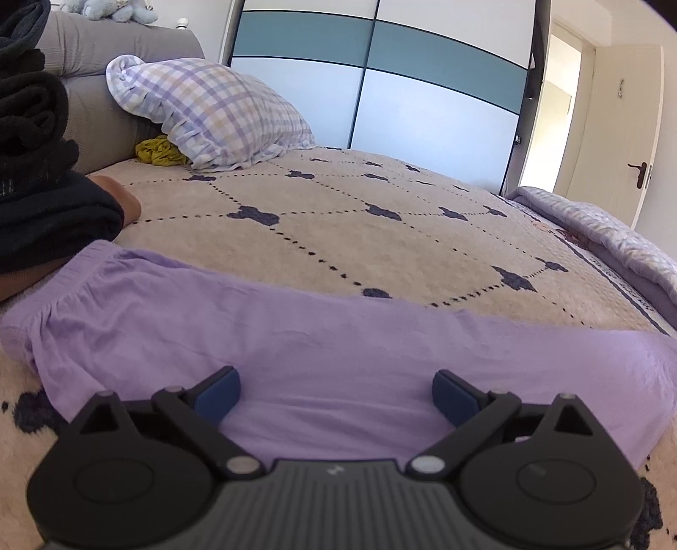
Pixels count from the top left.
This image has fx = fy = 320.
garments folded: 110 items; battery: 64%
Q1. In this picture, how far from the camera is the checked pillow at 212,110? (in centimetres)
A1. 51.3

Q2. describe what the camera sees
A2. A light purple garment lies in front of a two-jaw gripper on a bed with a beige patterned cover, with a ruffled pillow, a stack of dark folded clothes, a wardrobe and an open door around it.

Q3. Of the spot at 449,157 and the bedspread at 339,229, which lies nearer to the camera?
A3. bedspread at 339,229

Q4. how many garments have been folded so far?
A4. 110 items

Q5. Pick the farther one: the purple garment at 317,351 or the spot at 523,116.
A5. spot at 523,116

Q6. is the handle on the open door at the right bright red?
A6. No, it's dark.

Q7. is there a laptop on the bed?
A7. No, none in view.

